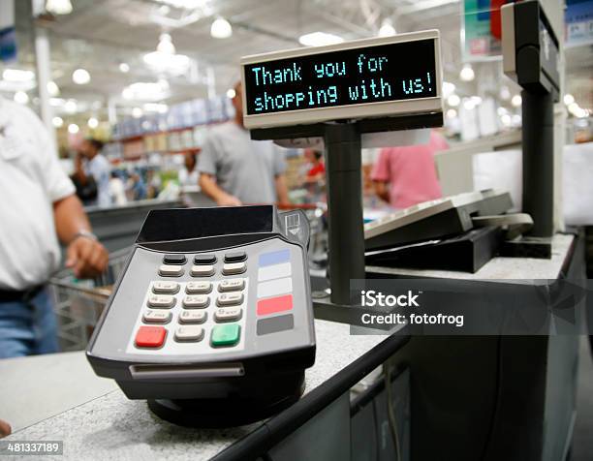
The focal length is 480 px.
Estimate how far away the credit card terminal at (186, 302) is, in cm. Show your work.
Edge pixels: (87, 348), (316, 347)
Actual size ≈ 24.0 cm
Size in pixels = √((316 − 87)² + (348 − 347)²) = 229 px
Depth = focal length × actual size / size in pixels = 480 × 24.0 / 229 = 50.3 cm
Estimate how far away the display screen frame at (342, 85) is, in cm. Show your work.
Edge pixels: (243, 90), (441, 70)
Actual size ≈ 30.2 cm
Size in pixels = √((441 − 243)² + (90 − 70)²) = 199 px
Depth = focal length × actual size / size in pixels = 480 × 30.2 / 199 = 72.8 cm
